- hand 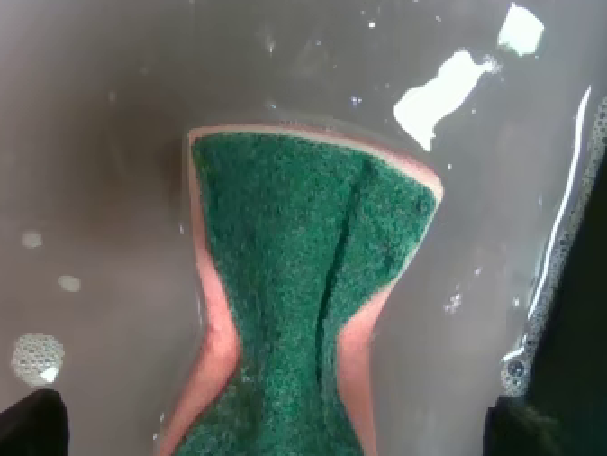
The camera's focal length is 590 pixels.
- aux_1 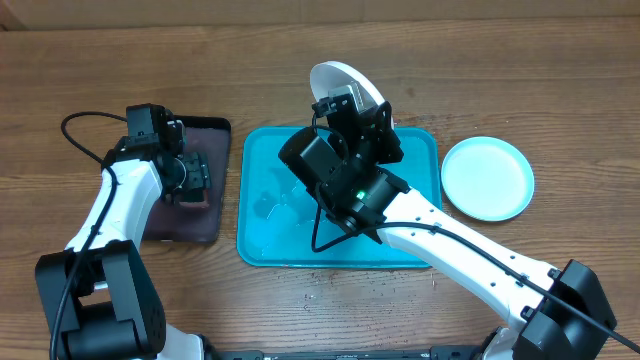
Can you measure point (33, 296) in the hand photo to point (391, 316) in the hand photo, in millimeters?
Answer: Roughly 86 mm.
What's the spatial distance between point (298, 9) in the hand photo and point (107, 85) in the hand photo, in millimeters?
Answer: Roughly 46 mm.
